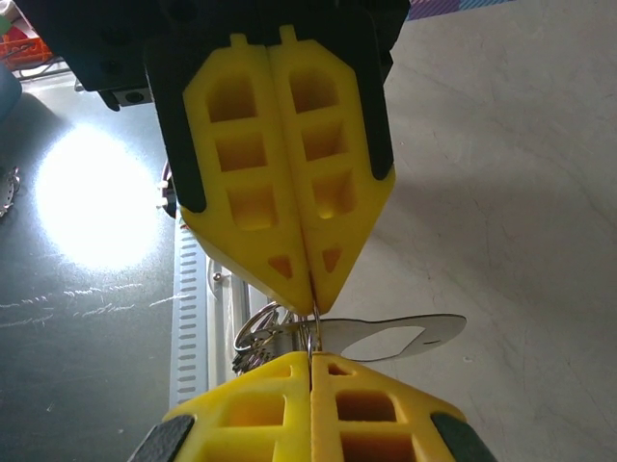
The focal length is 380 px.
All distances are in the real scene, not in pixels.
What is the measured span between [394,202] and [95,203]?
0.394m

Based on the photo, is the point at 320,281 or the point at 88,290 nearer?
the point at 320,281

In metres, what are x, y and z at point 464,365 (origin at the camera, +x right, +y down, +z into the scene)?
(0.156, 0.130, 0.368)

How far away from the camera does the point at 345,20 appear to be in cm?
8.4

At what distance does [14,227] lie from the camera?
50.4cm

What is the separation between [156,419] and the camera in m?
0.378

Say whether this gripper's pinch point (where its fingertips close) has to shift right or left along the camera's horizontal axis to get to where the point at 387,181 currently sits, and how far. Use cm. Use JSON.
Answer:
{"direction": "right", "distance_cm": 1.8}

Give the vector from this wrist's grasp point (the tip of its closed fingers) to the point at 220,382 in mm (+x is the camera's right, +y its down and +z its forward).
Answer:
(-87, 119, 294)

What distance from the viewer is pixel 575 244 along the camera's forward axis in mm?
407

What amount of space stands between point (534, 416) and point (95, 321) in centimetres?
46.2

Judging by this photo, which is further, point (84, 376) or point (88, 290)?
point (88, 290)

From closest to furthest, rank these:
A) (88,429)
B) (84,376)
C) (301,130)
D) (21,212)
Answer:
(301,130) → (88,429) → (84,376) → (21,212)

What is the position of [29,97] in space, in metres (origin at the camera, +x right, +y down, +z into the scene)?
(-0.455, -0.224, 0.622)

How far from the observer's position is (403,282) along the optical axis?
41.2cm

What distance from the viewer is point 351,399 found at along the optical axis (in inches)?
2.84

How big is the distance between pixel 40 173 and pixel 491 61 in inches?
26.46

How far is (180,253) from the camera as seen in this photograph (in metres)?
0.460

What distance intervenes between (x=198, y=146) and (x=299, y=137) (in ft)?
0.072

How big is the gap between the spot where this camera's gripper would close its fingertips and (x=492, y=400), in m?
0.335

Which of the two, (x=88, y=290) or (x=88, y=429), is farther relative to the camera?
(x=88, y=290)

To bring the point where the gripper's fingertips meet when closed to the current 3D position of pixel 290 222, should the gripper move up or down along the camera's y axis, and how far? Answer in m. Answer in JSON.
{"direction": "up", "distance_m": 0.037}

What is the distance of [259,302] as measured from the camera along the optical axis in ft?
1.379

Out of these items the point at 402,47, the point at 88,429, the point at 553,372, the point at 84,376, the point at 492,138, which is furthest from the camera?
the point at 402,47

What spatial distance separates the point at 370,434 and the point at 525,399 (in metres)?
0.370

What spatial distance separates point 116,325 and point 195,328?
9.4 cm

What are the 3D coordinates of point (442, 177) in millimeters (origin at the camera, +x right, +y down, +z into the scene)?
(170, -67, 464)

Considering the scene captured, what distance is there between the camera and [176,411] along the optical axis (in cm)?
6.6
